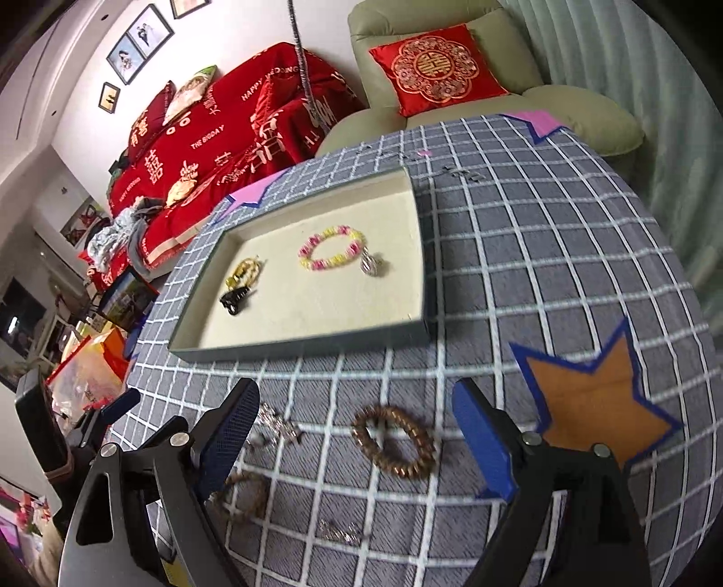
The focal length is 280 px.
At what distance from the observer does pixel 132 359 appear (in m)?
0.371

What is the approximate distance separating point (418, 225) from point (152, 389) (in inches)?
15.45

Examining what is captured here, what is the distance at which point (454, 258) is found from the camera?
227 millimetres

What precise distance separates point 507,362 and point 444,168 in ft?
0.861

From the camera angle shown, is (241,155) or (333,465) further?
(241,155)

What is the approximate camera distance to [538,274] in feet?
0.607

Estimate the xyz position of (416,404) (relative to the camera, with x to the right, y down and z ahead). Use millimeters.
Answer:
(41, 63, 172)

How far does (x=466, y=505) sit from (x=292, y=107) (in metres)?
1.107

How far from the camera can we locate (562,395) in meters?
0.133

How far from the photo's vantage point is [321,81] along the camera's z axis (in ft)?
3.467

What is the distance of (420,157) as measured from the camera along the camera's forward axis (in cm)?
34.7

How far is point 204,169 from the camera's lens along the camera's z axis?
146.9 cm

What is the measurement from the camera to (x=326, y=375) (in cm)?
21.2

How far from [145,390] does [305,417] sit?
0.292m

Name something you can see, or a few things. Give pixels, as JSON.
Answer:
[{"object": "brown bead bracelet", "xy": [395, 440]}, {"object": "pink-yellow bracelet", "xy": [332, 249]}]

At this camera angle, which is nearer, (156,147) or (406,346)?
(406,346)

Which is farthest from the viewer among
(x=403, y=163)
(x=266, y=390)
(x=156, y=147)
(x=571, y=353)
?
(x=156, y=147)

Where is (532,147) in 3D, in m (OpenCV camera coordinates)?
(0.248, -0.224, 0.277)
